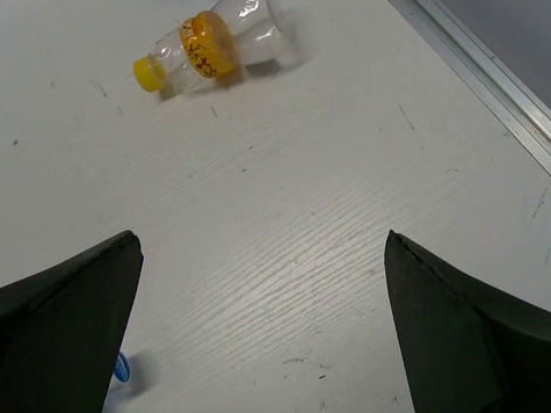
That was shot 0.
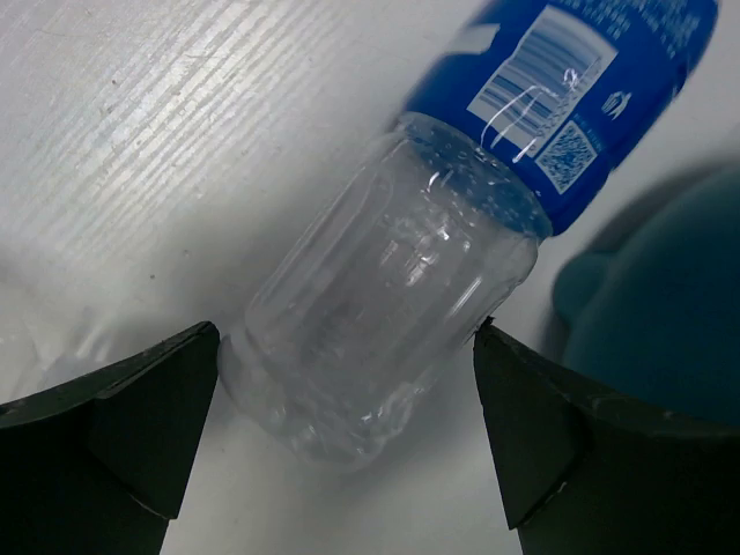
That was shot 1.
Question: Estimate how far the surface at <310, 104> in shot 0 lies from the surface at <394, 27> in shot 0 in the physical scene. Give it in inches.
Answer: 4.0 in

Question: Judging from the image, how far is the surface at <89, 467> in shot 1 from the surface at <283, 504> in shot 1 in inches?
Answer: 5.3 in

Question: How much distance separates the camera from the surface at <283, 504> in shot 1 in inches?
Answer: 7.7 in

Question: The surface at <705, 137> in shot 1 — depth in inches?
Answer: 7.5 in

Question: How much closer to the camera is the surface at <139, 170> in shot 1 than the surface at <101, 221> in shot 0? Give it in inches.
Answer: 10.7 in

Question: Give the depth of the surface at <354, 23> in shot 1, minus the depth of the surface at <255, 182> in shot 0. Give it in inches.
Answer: -9.3 in

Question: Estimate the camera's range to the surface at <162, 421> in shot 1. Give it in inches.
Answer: 4.2 in

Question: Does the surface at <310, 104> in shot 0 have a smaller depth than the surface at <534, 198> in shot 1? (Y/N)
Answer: N

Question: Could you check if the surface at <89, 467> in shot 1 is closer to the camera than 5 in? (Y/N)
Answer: Y

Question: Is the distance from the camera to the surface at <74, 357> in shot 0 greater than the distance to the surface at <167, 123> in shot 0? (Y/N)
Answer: N

